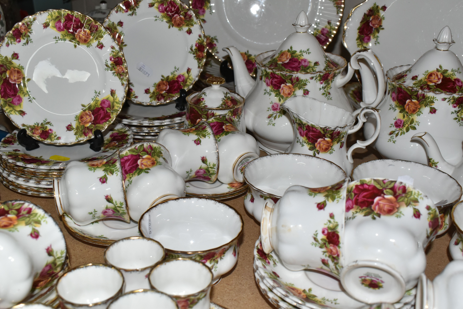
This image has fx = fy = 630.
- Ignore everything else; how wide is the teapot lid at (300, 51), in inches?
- The real width of the teapot lid at (300, 51) is roughly 3.1 inches.
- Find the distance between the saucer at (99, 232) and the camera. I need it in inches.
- From the viewpoint of this photo, the saucer at (99, 232) is 26.8 inches away.
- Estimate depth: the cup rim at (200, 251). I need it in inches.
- The cup rim at (200, 251) appears at a camera distance of 22.9 inches.
